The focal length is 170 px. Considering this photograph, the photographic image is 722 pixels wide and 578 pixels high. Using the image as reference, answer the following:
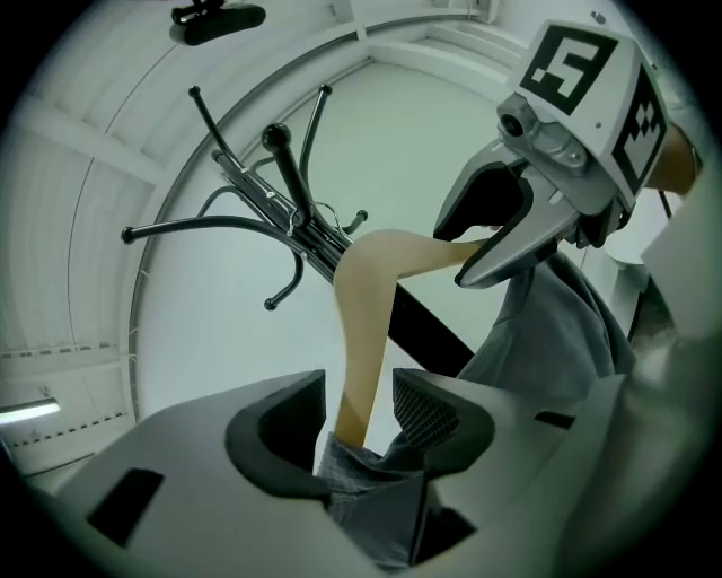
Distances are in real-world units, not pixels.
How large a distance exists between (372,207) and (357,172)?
0.700 ft

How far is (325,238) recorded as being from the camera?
0.19m

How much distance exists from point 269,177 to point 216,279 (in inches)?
24.76

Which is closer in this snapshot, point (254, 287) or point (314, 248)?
point (314, 248)

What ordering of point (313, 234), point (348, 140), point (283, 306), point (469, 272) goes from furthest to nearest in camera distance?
1. point (348, 140)
2. point (283, 306)
3. point (313, 234)
4. point (469, 272)

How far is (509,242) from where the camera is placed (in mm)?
91

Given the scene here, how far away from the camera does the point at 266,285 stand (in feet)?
2.09

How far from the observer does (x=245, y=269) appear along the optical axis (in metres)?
0.66

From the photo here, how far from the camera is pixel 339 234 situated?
19.9 cm

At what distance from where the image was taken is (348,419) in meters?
0.10

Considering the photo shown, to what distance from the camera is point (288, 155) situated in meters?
0.10

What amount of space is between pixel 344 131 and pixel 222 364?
1.39 m

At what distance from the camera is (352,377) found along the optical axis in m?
0.10

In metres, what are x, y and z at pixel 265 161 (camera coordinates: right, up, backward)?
(-0.232, 0.300, -0.324)

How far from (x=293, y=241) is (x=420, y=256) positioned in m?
0.14

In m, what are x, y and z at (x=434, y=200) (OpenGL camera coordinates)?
(0.317, 0.373, -0.659)

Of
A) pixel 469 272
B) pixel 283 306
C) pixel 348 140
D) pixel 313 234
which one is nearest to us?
pixel 469 272

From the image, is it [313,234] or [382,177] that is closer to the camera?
[313,234]

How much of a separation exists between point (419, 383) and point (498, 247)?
10.3 cm

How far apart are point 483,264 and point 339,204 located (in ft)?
2.42

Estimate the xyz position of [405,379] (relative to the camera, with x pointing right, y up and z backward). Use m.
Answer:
(0.027, -0.058, -0.095)

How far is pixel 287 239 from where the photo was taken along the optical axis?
190mm

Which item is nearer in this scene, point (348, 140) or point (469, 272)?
point (469, 272)
